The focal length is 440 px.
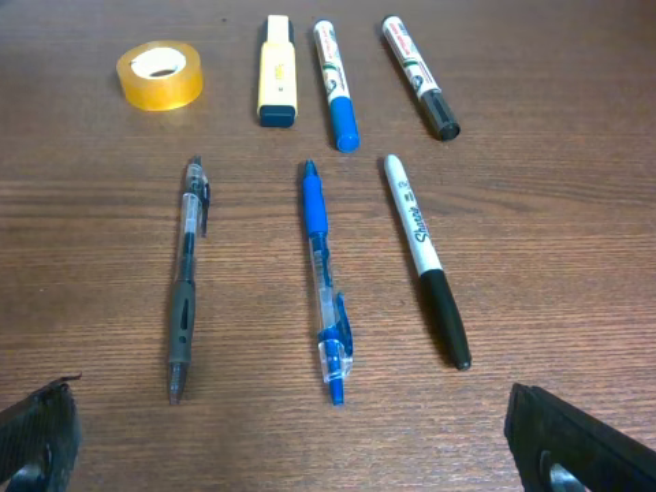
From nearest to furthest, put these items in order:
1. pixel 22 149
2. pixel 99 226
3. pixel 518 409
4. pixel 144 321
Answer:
pixel 518 409
pixel 144 321
pixel 99 226
pixel 22 149

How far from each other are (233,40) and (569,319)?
0.306 meters

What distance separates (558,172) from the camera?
0.983 ft

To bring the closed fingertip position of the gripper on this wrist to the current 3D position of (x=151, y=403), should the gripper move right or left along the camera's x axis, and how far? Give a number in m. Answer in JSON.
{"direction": "left", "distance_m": 0.070}

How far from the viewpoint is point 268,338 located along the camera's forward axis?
0.210m

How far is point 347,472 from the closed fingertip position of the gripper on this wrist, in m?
0.105

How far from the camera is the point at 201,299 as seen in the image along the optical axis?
217 mm

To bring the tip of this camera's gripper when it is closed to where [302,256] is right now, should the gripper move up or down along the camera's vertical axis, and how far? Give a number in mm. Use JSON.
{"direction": "up", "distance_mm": 29}

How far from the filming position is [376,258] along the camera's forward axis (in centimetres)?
24.3

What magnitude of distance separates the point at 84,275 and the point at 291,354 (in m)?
0.113

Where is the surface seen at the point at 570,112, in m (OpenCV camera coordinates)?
(0.179, -0.099, 0.339)

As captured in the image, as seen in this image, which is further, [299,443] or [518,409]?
[299,443]

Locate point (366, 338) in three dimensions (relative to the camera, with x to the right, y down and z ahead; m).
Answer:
(0.018, 0.044, 0.216)

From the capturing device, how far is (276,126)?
0.294 metres

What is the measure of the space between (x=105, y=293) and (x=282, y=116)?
0.154 metres

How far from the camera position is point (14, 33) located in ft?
1.069

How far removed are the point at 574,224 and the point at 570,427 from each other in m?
0.228

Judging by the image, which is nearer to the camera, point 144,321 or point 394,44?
point 144,321

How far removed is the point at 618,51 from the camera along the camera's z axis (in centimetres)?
39.8

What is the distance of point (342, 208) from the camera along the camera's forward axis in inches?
10.28

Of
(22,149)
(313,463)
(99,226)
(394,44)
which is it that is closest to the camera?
(313,463)

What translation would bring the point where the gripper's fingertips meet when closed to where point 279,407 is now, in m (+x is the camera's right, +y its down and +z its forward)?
(-0.014, 0.036, 0.098)

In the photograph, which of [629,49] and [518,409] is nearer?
[518,409]

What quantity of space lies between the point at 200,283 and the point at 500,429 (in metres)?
0.155

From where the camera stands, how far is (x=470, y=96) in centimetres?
33.7

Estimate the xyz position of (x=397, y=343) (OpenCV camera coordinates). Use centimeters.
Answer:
(3.3, 4.7, 21.7)

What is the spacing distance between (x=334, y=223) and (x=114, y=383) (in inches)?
5.46
